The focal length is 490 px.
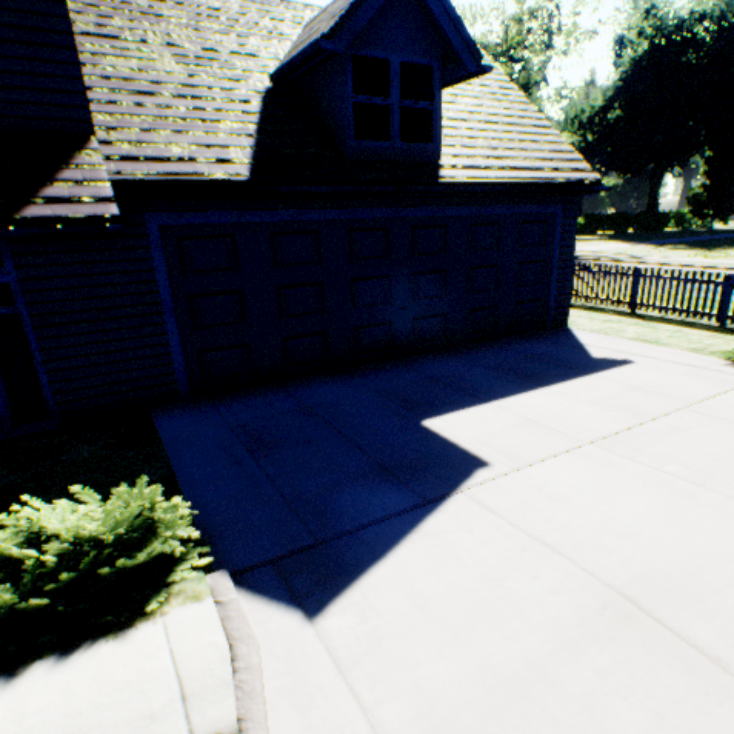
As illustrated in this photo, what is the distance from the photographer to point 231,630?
139 inches

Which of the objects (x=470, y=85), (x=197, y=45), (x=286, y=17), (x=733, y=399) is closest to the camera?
(x=733, y=399)

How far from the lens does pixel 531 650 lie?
10.4 ft

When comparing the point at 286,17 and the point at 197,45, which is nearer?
the point at 197,45

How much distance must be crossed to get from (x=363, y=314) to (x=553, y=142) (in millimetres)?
6940

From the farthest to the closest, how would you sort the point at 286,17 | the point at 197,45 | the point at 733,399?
the point at 286,17 → the point at 197,45 → the point at 733,399

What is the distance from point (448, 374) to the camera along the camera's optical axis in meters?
9.31

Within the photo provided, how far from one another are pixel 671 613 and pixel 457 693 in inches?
69.5

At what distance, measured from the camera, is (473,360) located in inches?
399

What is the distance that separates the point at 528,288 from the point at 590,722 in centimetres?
1035

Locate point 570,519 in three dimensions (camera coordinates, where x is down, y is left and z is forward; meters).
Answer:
(1.50, -2.00, 4.60)

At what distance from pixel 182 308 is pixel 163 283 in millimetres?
469

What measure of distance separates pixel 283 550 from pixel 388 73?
8.70 meters

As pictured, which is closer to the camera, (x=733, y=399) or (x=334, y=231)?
(x=733, y=399)

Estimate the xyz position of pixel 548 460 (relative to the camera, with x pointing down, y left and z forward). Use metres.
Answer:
(1.16, -2.24, 5.84)

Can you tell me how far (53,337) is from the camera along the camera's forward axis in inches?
297

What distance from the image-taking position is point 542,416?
7.17 metres

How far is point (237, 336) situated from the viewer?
8.85 metres

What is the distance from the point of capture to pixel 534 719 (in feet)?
8.97

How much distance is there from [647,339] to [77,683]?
11908 millimetres

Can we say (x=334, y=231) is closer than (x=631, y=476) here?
No

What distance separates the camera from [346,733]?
275 cm

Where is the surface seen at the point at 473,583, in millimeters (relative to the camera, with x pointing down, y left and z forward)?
(1761, -867, 3826)
